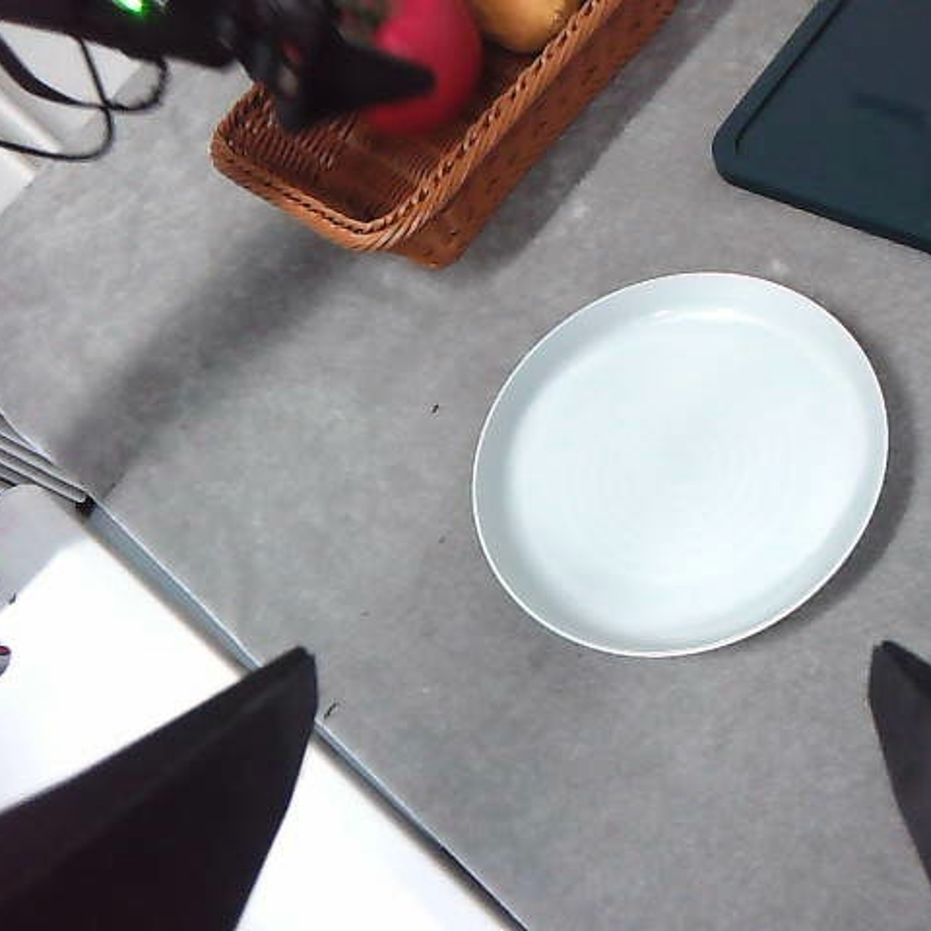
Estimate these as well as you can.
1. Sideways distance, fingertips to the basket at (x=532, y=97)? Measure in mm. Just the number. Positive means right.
-32
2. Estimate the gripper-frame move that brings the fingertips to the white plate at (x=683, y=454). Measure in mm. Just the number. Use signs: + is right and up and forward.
(40, -67, 263)
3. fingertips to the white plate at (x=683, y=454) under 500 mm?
Yes.
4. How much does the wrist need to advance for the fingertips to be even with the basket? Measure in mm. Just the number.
388
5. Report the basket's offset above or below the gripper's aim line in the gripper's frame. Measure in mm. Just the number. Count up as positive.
84
